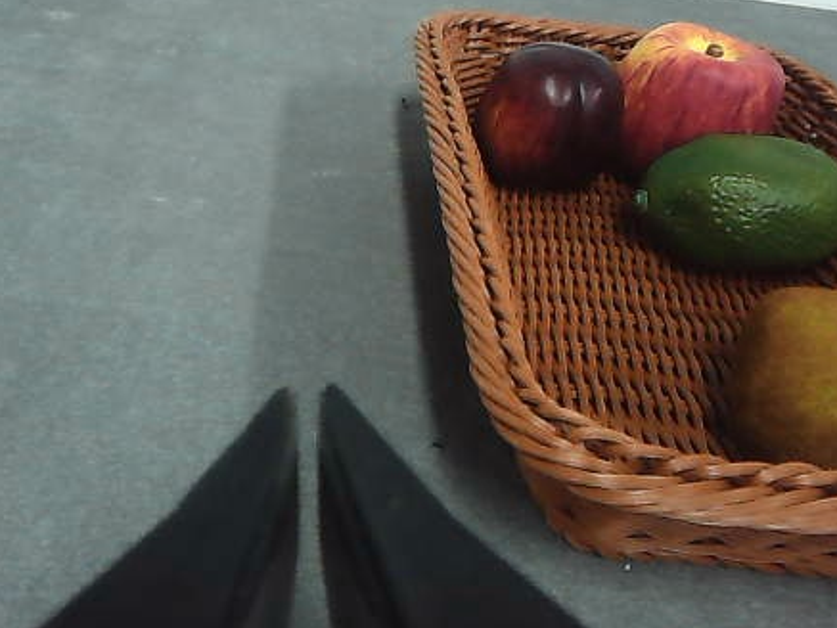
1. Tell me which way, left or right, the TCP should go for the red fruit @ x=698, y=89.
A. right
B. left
A
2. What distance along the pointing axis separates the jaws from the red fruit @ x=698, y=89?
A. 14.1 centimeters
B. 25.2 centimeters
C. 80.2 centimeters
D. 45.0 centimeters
B
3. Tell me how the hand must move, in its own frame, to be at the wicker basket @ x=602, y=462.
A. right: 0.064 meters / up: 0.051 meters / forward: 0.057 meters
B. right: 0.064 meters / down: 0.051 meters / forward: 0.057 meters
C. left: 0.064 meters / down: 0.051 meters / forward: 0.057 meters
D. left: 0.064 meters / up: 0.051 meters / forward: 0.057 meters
B
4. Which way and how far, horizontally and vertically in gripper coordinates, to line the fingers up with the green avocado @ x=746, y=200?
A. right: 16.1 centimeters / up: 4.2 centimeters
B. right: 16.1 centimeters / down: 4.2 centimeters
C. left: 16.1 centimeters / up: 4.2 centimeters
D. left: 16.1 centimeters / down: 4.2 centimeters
B
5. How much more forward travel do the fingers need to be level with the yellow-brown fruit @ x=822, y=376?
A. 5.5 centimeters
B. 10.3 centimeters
B
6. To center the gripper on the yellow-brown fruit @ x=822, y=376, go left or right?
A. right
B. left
A
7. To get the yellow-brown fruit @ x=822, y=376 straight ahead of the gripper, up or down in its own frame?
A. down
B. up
A
